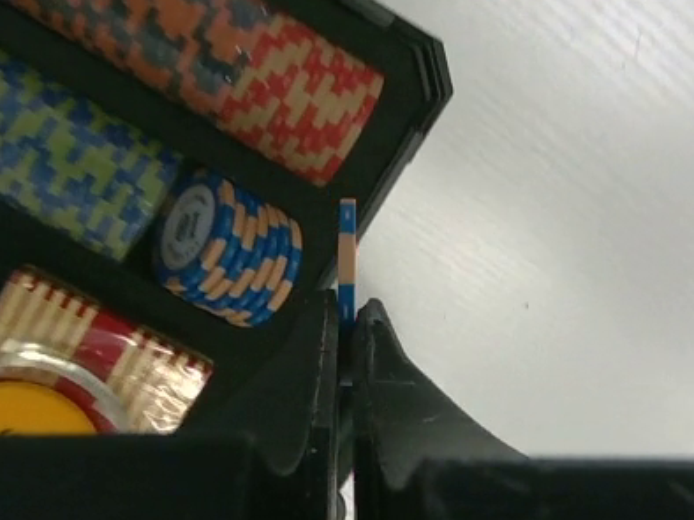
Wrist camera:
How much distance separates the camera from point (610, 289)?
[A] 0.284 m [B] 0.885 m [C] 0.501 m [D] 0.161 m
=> A
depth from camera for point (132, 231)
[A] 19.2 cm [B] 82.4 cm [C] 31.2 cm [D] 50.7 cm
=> A
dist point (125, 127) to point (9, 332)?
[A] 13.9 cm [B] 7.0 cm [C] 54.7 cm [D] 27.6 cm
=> B
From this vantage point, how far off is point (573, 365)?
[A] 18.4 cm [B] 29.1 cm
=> B
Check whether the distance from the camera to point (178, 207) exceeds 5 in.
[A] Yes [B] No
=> A
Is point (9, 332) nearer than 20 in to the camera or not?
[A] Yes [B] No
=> A
